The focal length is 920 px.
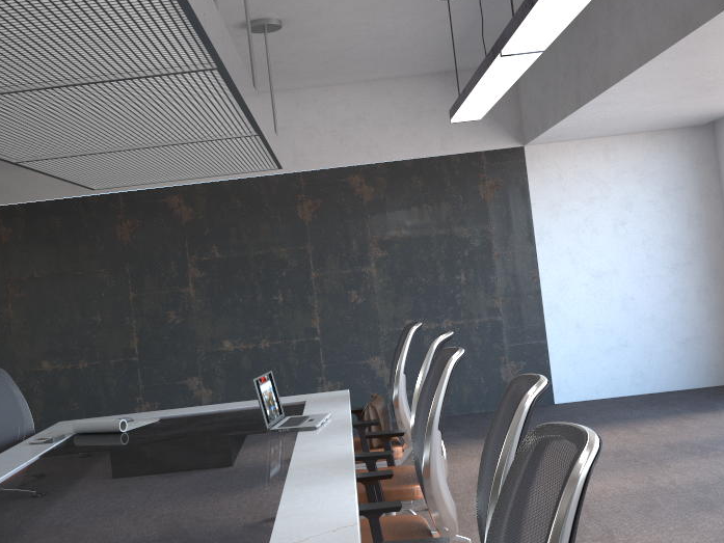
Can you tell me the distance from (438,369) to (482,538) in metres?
0.91

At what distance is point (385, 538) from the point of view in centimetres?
368

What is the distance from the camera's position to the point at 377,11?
21.7 feet

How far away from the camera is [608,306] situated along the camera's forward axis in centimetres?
911

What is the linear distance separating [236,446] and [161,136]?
5.31 feet

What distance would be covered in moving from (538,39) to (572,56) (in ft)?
10.0

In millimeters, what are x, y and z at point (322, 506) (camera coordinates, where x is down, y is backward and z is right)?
(782, -3095, -133)

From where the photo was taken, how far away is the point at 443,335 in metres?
4.49

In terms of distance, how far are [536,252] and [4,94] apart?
6498 mm

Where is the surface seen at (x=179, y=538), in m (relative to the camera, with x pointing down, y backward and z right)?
(0.84, -2.90, -0.57)

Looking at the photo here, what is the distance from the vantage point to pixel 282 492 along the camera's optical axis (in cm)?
336

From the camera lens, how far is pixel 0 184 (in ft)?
29.4

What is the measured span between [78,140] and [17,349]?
5.08m

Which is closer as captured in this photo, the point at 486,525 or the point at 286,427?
the point at 486,525

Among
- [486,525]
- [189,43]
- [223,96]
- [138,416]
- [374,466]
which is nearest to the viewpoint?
[486,525]

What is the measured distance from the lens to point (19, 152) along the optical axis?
4.65m

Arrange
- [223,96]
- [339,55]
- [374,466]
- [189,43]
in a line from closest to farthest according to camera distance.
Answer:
[189,43], [223,96], [374,466], [339,55]

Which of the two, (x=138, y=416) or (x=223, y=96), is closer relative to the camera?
(x=223, y=96)

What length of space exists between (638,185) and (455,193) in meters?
1.79

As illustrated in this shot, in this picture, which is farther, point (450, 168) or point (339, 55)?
point (450, 168)

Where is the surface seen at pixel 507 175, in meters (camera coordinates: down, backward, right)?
(-0.94, -9.08, 1.43)

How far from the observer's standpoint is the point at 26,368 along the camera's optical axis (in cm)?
897

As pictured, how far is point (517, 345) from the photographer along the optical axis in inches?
358
